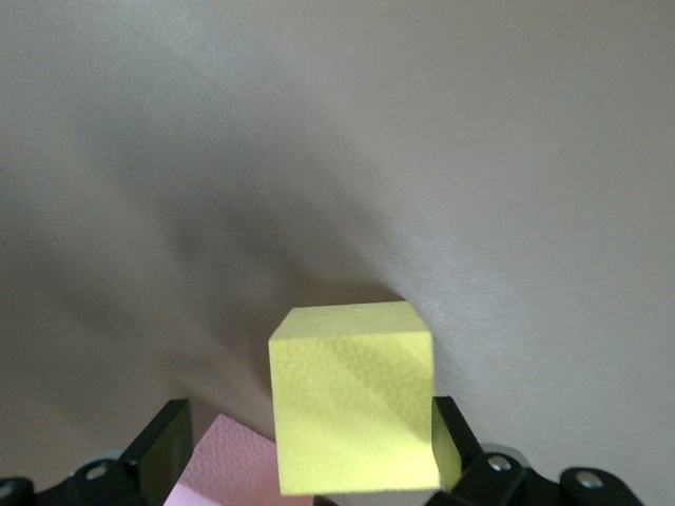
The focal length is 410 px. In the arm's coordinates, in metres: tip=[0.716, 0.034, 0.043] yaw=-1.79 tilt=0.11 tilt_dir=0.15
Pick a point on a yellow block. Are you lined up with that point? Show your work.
Yellow block: at (352, 366)
Where the gripper would land: (313, 403)
Offset right in the image ≈ 0.016 m
Offset up in the image ≈ 0.019 m
Image right, in the arm's axes = (cos(yaw), sin(yaw)) = (cos(-1.79), sin(-1.79)) = (-0.217, -0.976)
Image up, in the arm's axes = (-sin(yaw), cos(yaw)) = (0.976, -0.217)
Move = offset right × image right + offset up × image up = 0.016 × (-0.217, -0.976) + 0.019 × (0.976, -0.217) = (0.015, -0.020) m
Target = tip + move = (0.716, 0.034) + (0.015, -0.020) = (0.731, 0.014) m
Distance to move = √(0.015² + (-0.020)²) = 0.025 m
Lined up (within 0.02 m)? 0.025 ≥ 0.02, so no
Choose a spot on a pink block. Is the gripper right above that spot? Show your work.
Pink block: at (230, 471)
Where the gripper would land: (313, 403)
Offset right in the image ≈ -0.043 m
Offset up in the image ≈ -0.043 m
Image right, in the arm's axes = (cos(yaw), sin(yaw)) = (cos(-1.79), sin(-1.79)) = (-0.217, -0.976)
Image up, in the arm's axes = (-sin(yaw), cos(yaw)) = (0.976, -0.217)
Move = offset right × image right + offset up × image up = -0.043 × (-0.217, -0.976) + (-0.043) × (0.976, -0.217) = (-0.033, 0.051) m
Target = tip + move = (0.716, 0.034) + (-0.033, 0.051) = (0.683, 0.085) m
Distance to move = √((-0.033)² + 0.051²) = 0.061 m
Lined up (within 0.02 m)? 0.061 ≥ 0.02, so no
